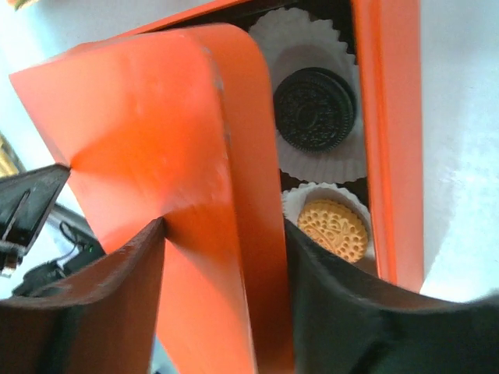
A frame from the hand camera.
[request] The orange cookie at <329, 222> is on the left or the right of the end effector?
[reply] right
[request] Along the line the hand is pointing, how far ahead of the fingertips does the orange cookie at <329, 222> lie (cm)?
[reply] 4
